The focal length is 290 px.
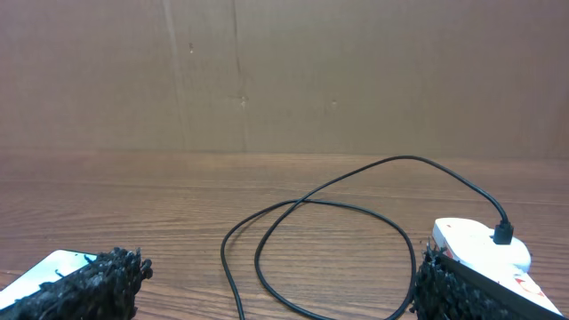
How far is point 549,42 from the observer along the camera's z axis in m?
0.492

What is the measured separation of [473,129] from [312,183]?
13.58 inches

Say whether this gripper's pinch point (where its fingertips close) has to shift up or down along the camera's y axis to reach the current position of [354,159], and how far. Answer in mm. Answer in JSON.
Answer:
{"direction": "up", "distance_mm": 33}

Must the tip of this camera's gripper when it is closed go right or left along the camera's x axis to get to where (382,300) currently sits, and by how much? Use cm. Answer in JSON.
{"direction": "right", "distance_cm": 10.5}

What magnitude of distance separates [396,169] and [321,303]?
1.123 feet

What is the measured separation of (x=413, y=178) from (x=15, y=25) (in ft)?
2.931

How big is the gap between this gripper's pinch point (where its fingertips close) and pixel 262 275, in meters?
0.257

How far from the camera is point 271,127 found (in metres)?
0.631

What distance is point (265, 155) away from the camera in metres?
0.643

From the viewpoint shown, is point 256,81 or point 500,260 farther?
point 256,81

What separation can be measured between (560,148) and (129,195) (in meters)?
0.821

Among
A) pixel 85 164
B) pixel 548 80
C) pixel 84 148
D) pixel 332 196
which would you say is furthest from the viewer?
pixel 84 148

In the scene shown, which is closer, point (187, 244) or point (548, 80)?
point (187, 244)

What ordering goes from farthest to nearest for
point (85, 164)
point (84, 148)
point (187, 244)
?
1. point (84, 148)
2. point (85, 164)
3. point (187, 244)

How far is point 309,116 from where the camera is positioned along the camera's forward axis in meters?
0.609

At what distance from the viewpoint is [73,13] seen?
1.967 feet

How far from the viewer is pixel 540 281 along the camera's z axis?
31.0 cm

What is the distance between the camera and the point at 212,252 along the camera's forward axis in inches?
14.58

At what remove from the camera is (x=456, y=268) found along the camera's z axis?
78 mm

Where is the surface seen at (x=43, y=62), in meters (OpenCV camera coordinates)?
(-0.547, -0.220, 0.654)

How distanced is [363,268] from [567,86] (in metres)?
0.522

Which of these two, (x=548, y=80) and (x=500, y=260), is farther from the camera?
(x=548, y=80)

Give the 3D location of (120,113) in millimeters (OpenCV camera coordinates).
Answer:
(-380, -107, 675)

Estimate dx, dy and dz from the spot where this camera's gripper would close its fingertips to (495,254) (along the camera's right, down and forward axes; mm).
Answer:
(204, 57, 178)

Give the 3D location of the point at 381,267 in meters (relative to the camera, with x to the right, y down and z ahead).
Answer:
(0.117, 0.127, 0.337)

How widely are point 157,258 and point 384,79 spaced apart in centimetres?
49.3

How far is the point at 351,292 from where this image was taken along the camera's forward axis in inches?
12.09
